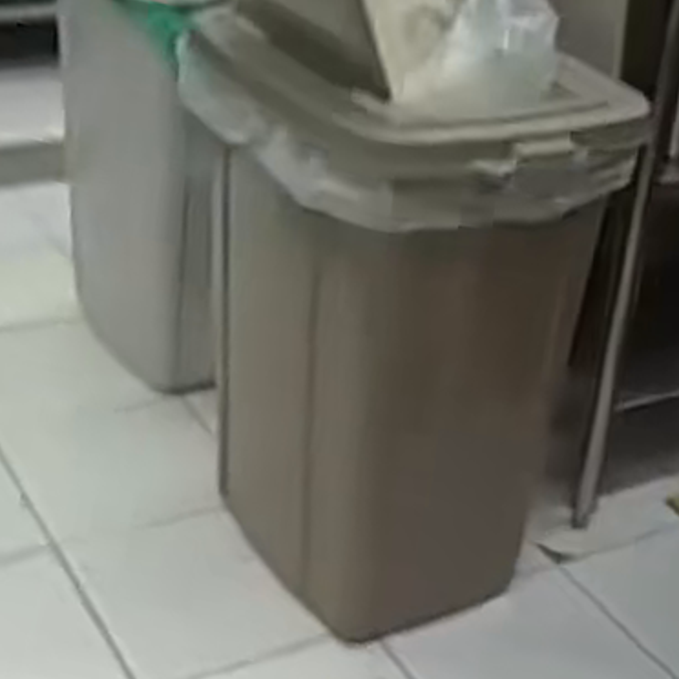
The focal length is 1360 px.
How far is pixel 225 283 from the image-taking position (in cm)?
175.6

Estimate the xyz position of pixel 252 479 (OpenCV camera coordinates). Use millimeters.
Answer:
(-110, 179, 1759)

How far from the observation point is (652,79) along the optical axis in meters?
1.529

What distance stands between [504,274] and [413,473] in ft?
0.853

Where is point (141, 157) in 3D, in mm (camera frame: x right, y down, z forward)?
(-302, -279, 2097)

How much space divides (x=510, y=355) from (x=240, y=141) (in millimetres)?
390

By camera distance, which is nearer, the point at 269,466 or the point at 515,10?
the point at 515,10

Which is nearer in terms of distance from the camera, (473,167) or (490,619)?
(473,167)

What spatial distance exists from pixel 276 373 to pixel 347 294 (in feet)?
0.777

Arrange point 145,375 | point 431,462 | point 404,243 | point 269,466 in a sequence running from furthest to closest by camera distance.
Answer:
point 145,375 > point 269,466 > point 431,462 > point 404,243

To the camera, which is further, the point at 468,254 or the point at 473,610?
the point at 473,610

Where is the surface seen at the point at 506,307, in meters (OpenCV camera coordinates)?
(0.185, -0.036, 1.491)

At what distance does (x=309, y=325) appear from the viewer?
5.085 ft

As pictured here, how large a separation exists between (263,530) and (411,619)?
23.1 cm

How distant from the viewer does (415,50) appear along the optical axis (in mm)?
1477

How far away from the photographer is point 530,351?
1.559 metres

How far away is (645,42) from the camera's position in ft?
4.959

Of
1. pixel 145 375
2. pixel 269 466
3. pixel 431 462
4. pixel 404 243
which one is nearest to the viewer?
pixel 404 243

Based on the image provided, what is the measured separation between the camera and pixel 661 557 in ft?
5.926

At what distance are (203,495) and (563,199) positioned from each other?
2.843ft

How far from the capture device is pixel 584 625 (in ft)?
5.497

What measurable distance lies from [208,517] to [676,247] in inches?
31.30

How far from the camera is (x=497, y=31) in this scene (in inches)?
56.11
